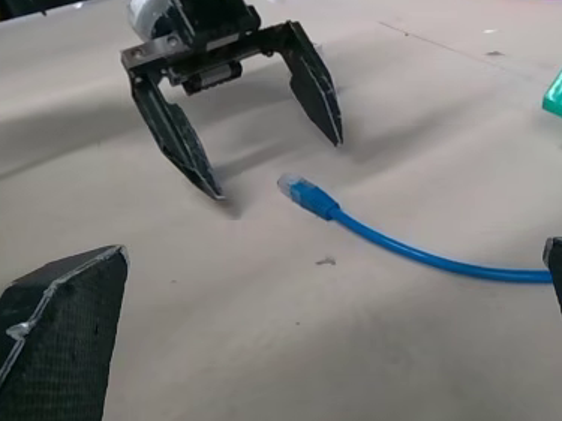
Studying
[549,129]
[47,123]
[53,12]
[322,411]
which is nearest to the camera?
[322,411]

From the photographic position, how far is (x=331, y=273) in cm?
24.7

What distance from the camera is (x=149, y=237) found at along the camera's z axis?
0.928ft

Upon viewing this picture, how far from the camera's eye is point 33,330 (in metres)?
0.07

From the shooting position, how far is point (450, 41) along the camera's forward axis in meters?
0.45

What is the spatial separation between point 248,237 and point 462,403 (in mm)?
123

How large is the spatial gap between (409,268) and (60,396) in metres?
0.19

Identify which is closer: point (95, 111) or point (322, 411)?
point (322, 411)

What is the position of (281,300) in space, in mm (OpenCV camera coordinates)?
(0, 36, 237)

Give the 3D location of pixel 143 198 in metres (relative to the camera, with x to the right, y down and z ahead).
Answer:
(-0.073, -0.006, 0.312)

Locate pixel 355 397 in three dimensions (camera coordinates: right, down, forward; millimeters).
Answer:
(25, 62, 195)

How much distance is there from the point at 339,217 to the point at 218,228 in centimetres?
5.8

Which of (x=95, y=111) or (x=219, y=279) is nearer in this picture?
(x=219, y=279)

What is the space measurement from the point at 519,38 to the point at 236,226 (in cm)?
29.2

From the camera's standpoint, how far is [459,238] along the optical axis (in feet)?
0.84

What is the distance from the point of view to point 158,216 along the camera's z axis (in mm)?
295

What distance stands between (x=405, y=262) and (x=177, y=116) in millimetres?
140

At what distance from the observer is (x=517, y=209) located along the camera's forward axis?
0.880 ft

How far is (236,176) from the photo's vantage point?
1.048 ft

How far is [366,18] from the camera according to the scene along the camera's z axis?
0.52m

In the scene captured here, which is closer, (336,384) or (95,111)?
(336,384)

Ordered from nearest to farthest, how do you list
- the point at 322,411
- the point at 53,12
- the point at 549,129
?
the point at 322,411
the point at 549,129
the point at 53,12

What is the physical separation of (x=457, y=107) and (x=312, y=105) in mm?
94
